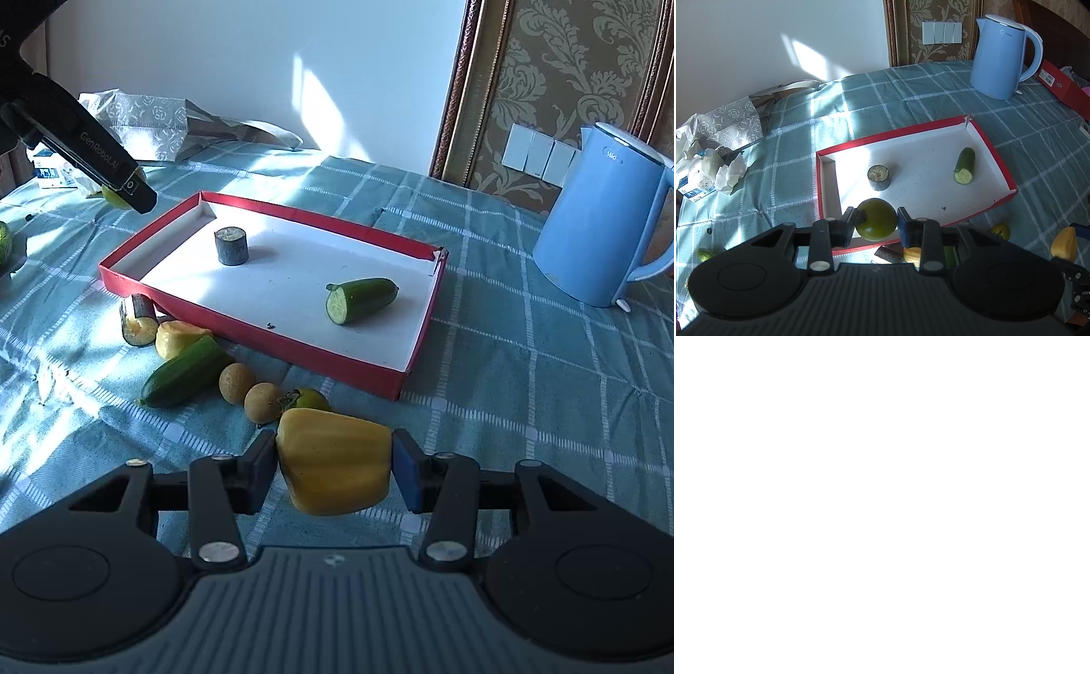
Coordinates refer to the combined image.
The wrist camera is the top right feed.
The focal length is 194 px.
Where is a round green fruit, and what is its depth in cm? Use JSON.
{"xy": [876, 219], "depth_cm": 13.6}
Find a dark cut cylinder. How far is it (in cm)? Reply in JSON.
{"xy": [878, 177], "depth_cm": 29.5}
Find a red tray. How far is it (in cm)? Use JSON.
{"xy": [1005, 170], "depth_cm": 28.2}
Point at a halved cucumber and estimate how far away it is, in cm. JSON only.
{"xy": [964, 169], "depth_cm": 28.7}
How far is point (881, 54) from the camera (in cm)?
64.5
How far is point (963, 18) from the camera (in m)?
0.520
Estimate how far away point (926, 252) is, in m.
0.070
